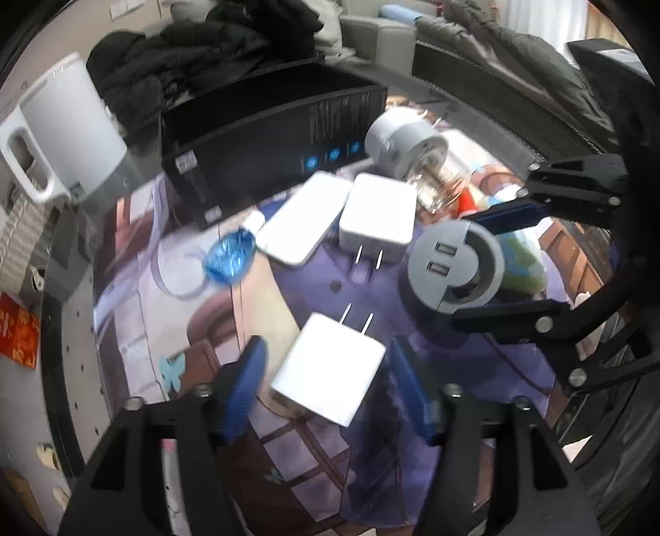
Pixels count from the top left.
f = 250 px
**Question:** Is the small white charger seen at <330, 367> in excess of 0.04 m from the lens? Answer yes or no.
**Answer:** yes

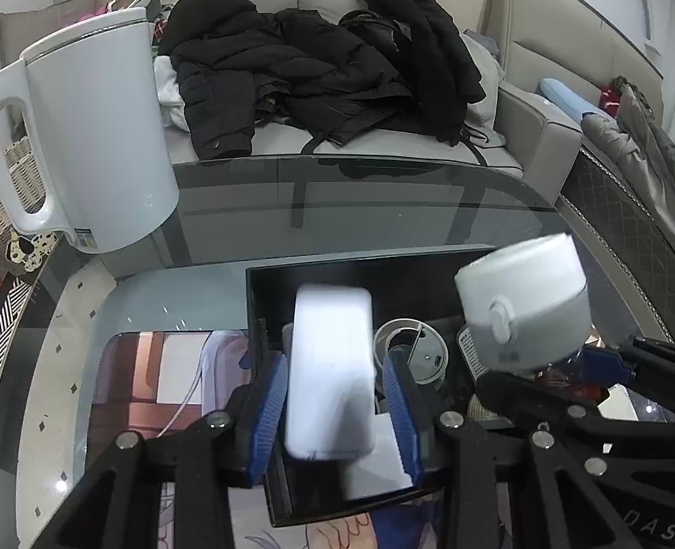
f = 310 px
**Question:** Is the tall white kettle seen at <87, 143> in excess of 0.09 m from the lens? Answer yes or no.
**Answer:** yes

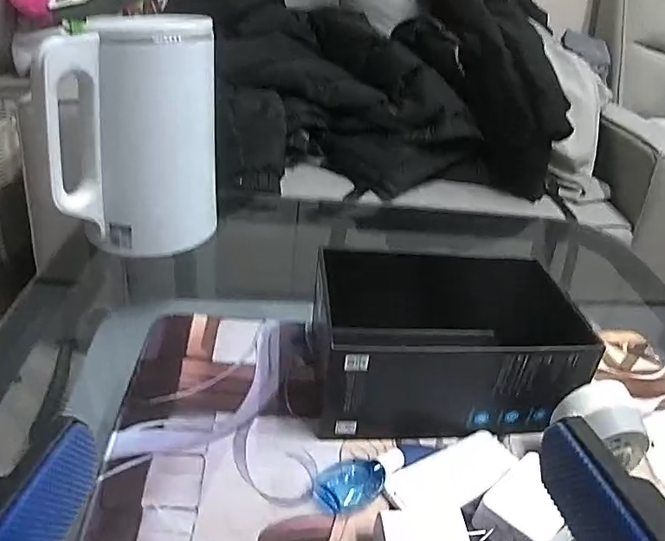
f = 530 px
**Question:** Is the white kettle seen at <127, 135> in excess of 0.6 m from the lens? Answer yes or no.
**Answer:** no

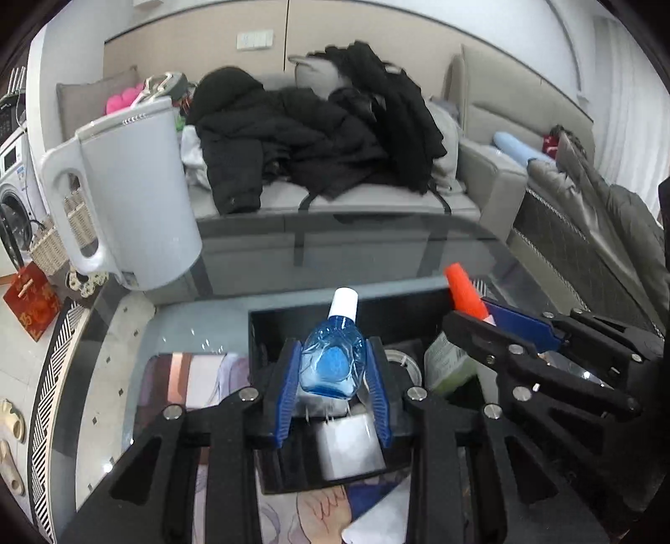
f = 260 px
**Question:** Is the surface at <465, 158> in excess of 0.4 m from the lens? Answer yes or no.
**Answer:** yes

